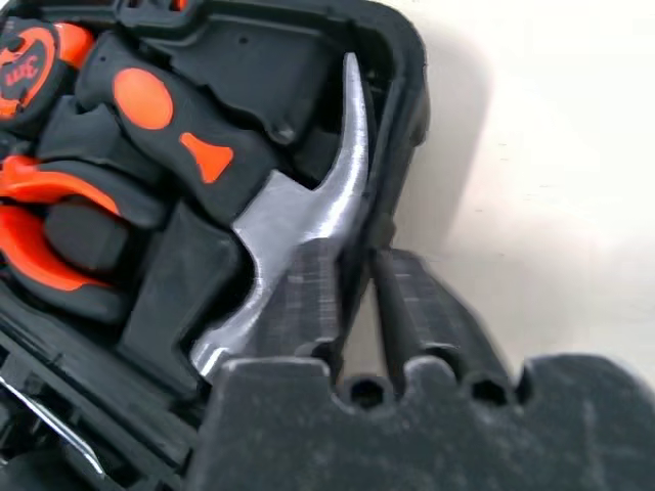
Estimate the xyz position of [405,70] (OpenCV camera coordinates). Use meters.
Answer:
(0.021, -0.043, 0.103)

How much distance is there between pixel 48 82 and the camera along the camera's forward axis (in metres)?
0.172

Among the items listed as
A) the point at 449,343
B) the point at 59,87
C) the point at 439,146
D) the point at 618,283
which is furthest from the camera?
the point at 59,87

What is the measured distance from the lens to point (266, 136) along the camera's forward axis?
0.416ft

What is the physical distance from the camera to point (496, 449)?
1.71 inches

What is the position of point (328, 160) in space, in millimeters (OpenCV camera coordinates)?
(1, -23, 117)

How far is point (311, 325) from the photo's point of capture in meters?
0.065

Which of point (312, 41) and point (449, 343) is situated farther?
point (312, 41)

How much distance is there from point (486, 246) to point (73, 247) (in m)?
0.144

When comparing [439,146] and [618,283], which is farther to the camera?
[439,146]

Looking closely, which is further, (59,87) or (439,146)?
(59,87)

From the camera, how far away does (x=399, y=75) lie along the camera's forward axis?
0.104 m

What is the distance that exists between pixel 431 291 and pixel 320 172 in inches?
2.19

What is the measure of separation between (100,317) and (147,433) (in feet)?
0.146

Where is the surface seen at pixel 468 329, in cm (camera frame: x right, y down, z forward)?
(2.3, 1.4, 6.6)

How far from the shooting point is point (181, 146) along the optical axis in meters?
0.133

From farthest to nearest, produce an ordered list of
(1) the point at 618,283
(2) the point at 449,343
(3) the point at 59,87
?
1. (3) the point at 59,87
2. (1) the point at 618,283
3. (2) the point at 449,343

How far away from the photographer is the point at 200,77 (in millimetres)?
138

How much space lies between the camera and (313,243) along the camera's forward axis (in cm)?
9.9

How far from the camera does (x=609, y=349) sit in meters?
0.100

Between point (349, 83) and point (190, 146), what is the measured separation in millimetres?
56

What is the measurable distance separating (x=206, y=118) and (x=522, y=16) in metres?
0.102
